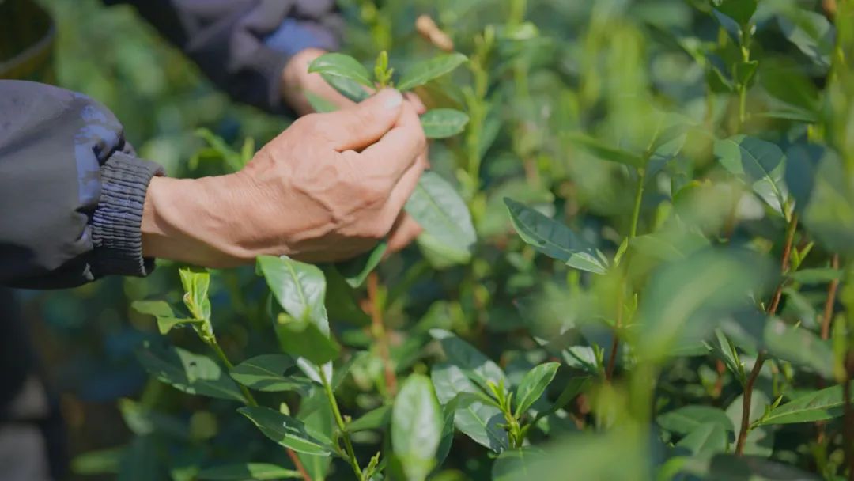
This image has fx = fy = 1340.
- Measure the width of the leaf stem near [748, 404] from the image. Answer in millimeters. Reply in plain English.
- For the leaf stem near [748, 404], the width is 5 mm.
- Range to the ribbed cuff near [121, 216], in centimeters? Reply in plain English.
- Relative to the camera, the ribbed cuff near [121, 216] sits at a depth of 81.9 cm.
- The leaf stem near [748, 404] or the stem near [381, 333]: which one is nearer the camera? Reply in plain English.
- Between the stem near [381, 333] and the leaf stem near [748, 404], the nearer to the camera turns out to be the leaf stem.
